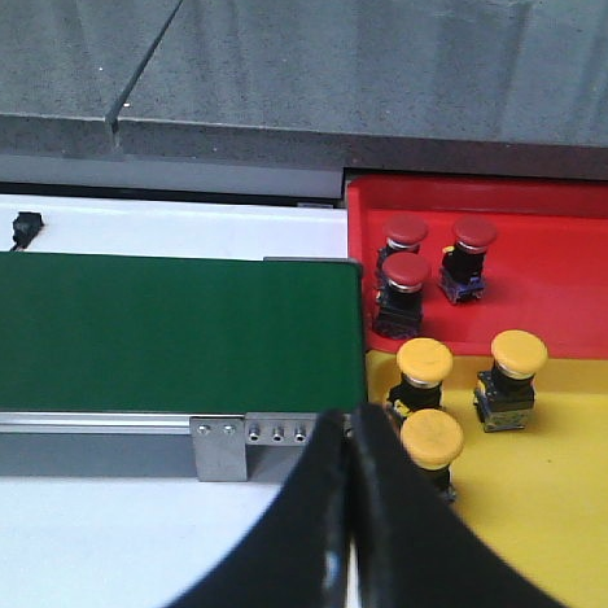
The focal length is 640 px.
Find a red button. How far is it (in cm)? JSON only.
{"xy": [405, 268], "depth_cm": 49.5}
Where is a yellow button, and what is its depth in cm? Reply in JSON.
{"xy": [431, 433], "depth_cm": 38.3}
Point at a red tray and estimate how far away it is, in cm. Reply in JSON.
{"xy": [589, 268], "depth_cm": 62.5}
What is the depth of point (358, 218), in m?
0.62
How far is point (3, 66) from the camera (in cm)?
66.8
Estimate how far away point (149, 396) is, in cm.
39.9
